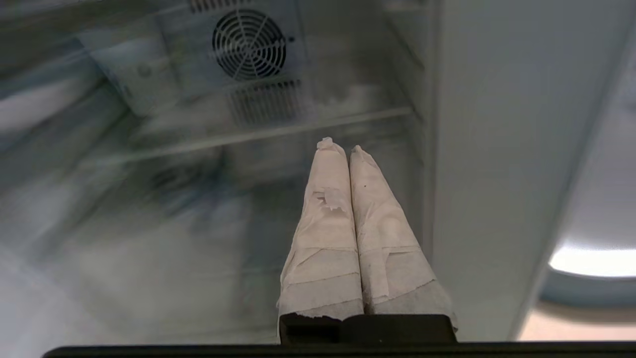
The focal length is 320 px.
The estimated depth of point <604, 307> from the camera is 296 millimetres.
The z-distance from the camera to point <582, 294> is 291 millimetres.
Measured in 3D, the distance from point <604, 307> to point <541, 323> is 61 millimetres.
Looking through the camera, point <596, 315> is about 293 millimetres away.
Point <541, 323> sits 295 millimetres from the camera.
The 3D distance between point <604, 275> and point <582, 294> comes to 29 millimetres.
